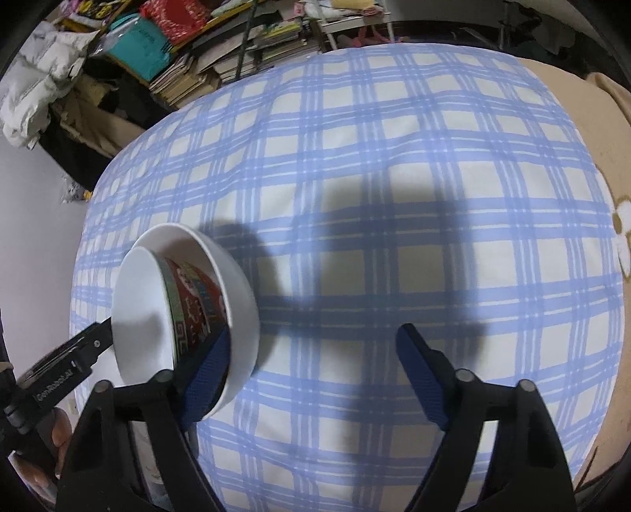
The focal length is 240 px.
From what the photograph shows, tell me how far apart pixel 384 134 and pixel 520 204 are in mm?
114

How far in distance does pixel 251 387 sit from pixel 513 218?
0.725 feet

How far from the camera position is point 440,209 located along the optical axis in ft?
0.457

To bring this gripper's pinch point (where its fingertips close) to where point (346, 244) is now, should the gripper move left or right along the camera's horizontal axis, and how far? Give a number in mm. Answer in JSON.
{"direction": "right", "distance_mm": 19}

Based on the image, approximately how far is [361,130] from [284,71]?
15.2 centimetres

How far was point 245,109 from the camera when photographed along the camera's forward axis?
8.89 inches

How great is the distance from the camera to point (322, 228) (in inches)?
6.56

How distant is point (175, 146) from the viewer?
0.830 ft

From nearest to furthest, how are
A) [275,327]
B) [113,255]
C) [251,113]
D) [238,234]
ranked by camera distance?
1. [275,327]
2. [238,234]
3. [251,113]
4. [113,255]

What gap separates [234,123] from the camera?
0.226 m

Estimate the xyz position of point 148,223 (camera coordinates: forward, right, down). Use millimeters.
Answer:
(233, -194, -44)

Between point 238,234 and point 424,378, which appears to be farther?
point 238,234

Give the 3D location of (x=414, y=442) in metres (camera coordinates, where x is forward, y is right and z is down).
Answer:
(0.117, 0.065, 0.119)

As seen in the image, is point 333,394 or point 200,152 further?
point 200,152

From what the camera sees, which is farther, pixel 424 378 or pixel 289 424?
pixel 289 424

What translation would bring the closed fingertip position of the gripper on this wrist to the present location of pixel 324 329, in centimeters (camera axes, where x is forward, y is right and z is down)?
(2.5, 0.5, 0.8)

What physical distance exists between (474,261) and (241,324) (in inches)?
5.45

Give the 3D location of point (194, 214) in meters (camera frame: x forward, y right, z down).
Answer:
(0.212, -0.117, -0.045)

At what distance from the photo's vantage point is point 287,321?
0.164m

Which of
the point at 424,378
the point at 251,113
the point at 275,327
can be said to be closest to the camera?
the point at 424,378

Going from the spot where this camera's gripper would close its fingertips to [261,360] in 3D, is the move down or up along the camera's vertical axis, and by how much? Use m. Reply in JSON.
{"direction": "down", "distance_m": 0.035}

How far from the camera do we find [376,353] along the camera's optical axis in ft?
0.459

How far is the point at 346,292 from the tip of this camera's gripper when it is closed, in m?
0.035

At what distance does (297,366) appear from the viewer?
0.155m

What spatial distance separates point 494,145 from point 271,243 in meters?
0.187

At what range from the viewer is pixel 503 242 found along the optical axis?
119mm

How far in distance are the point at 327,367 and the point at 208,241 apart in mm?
107
